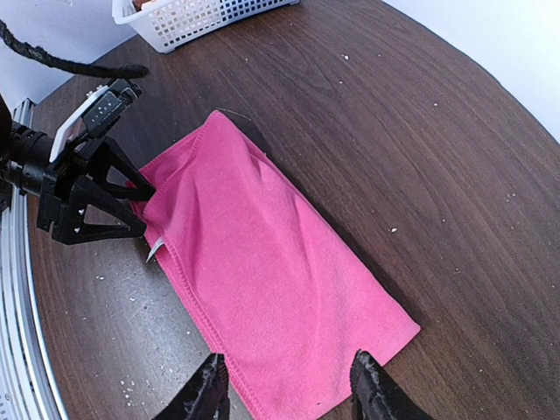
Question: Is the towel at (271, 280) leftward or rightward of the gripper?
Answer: Left.

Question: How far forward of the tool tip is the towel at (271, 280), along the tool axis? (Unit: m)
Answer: Estimated 0.137 m.

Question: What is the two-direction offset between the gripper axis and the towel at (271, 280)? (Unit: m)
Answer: Move the gripper 0.013 m left and 0.067 m down.

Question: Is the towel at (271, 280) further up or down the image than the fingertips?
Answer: The towel at (271, 280) is further up in the image.

